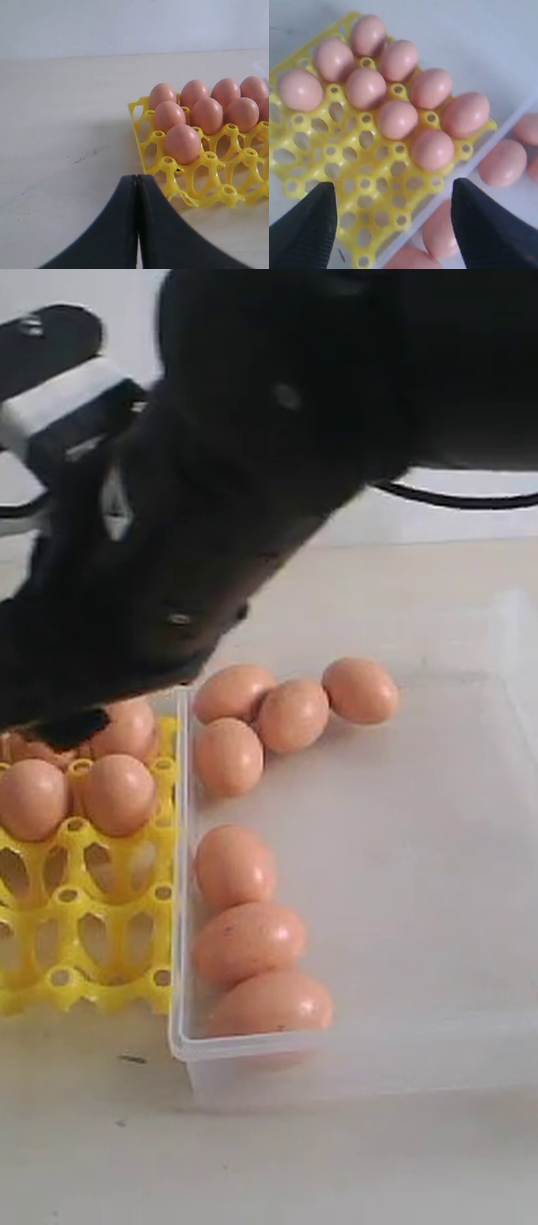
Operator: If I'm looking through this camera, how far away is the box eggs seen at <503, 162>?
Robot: About 285 mm
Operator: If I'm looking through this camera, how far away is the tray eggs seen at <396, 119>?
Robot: About 261 mm
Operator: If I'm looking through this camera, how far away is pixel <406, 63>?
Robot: About 280 mm
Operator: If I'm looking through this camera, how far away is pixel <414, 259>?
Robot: About 254 mm
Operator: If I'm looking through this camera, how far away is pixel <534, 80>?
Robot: About 372 mm
